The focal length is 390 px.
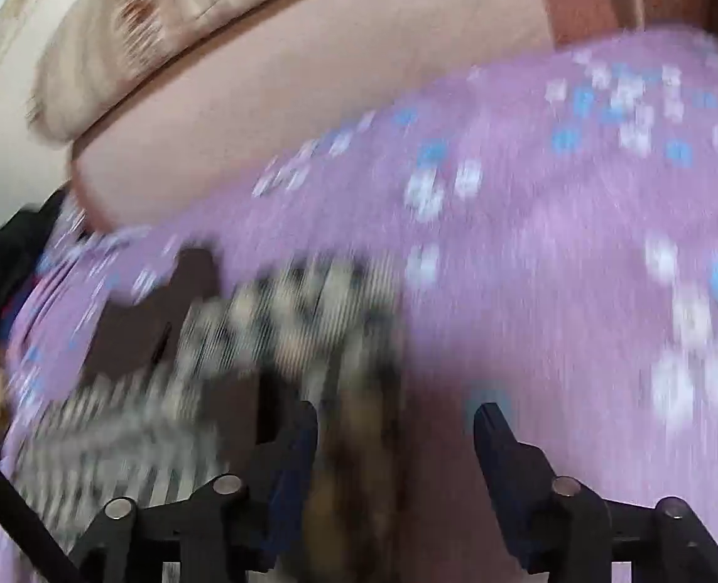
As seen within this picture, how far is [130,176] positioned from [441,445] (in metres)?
0.53

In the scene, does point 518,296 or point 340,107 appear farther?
point 340,107

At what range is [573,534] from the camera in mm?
56

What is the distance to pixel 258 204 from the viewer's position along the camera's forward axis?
379 millimetres

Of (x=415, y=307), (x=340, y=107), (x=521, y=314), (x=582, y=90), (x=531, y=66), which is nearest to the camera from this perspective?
(x=521, y=314)

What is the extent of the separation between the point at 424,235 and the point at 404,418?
0.389ft

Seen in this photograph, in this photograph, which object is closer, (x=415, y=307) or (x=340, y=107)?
(x=415, y=307)

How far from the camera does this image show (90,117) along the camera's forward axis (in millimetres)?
393

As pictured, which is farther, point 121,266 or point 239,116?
point 121,266

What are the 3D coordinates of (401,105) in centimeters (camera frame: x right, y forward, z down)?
(4.0, 36.3, -19.2)

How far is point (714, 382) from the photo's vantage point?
0.378 ft

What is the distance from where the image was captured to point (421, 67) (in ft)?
1.17

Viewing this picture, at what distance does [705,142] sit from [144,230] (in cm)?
66.9

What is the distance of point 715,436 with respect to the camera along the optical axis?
10.4cm

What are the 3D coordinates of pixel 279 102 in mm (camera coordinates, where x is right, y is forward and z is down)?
(-93, 392, -213)

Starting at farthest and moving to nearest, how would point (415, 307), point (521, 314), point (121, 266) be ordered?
point (121, 266) > point (415, 307) > point (521, 314)

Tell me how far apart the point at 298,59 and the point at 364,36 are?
7.5 cm

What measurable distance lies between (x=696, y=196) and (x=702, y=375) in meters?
0.12

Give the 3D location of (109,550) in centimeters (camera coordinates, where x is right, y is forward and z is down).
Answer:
(-5.3, 5.3, 5.1)

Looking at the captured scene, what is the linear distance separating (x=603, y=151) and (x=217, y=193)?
0.43m

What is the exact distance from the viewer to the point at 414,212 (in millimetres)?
262

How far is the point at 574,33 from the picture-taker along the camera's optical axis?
0.30 meters

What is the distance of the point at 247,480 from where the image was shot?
0.08 m
